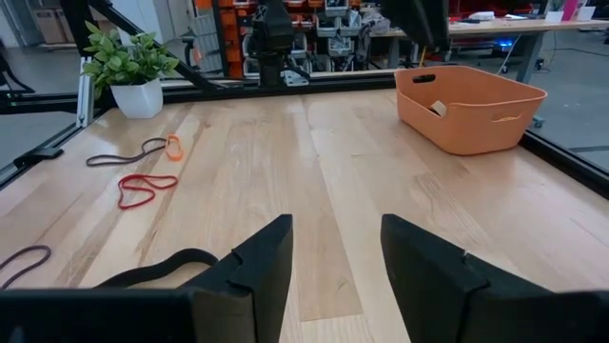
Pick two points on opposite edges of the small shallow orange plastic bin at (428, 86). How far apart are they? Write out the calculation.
Actual size: about 20.1 cm
Edges: (397, 91), (524, 129)
Apparent size = sqrt((524 - 397)^2 + (129 - 91)^2) = 133 px
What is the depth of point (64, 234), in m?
0.314
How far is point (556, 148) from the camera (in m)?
0.402
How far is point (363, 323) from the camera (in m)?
0.222
